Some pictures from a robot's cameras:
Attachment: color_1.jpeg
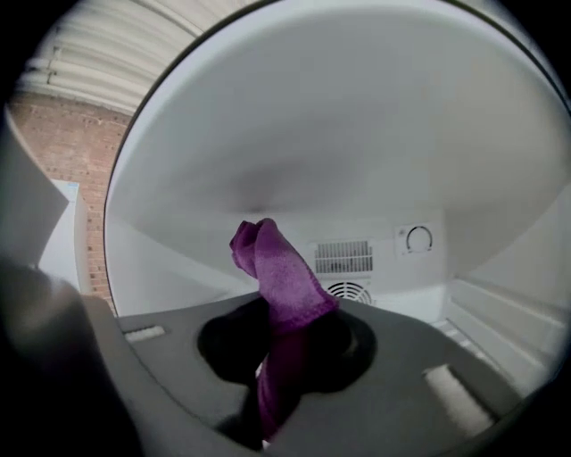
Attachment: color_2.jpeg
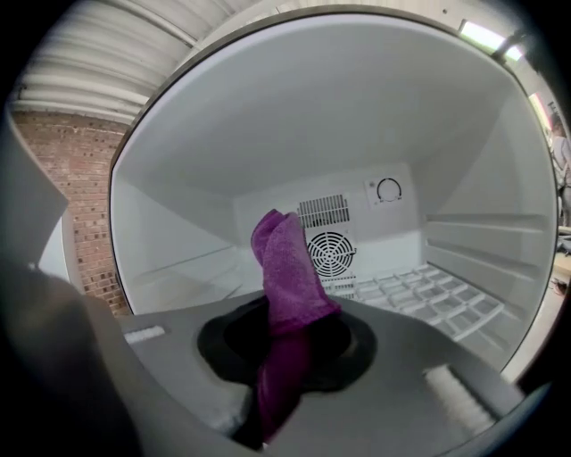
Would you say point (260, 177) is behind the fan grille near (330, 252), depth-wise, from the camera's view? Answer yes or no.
no

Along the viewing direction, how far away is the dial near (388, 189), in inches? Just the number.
7.3

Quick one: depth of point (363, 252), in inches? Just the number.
8.0

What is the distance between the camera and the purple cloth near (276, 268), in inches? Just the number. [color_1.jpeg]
3.4

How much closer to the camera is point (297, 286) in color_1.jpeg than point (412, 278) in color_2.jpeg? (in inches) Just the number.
2.5

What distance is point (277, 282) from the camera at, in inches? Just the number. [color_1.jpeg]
3.3

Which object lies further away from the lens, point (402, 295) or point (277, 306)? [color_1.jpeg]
point (402, 295)

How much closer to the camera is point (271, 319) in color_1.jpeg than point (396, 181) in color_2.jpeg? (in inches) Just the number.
3.9

